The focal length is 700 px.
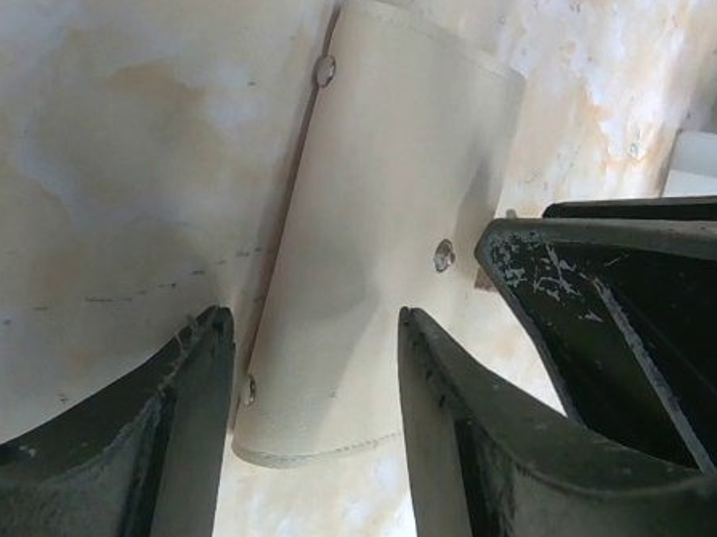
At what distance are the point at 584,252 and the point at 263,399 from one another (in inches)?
3.05

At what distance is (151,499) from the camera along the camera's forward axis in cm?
7.7

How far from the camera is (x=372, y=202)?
16.3 cm

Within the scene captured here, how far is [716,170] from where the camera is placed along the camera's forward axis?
1.063 feet

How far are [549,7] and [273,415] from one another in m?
0.15

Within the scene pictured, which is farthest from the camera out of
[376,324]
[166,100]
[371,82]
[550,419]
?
[376,324]

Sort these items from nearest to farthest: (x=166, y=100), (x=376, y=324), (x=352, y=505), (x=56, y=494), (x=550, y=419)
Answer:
(x=56, y=494) → (x=550, y=419) → (x=166, y=100) → (x=376, y=324) → (x=352, y=505)

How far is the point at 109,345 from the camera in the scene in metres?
0.13

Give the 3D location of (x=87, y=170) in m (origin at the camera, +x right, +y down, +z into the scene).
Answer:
(-0.048, -0.017, 0.118)

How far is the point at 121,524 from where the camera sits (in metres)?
0.07

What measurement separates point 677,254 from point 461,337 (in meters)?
0.11

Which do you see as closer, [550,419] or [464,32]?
[550,419]

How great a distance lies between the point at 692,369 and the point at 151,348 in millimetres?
104

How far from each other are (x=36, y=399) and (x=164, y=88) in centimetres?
6.2

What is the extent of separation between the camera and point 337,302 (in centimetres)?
16.4

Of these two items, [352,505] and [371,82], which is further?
[352,505]

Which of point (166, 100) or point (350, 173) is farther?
point (350, 173)

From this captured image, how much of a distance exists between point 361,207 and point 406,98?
0.03m

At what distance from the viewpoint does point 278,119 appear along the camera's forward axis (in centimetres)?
14.7

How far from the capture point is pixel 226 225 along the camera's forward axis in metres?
0.14

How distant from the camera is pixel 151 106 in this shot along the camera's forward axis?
12.4 cm

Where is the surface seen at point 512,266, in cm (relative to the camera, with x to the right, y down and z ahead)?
(3.6, -0.1, 16.5)

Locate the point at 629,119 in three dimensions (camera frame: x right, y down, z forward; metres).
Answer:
(0.111, -0.061, 0.289)
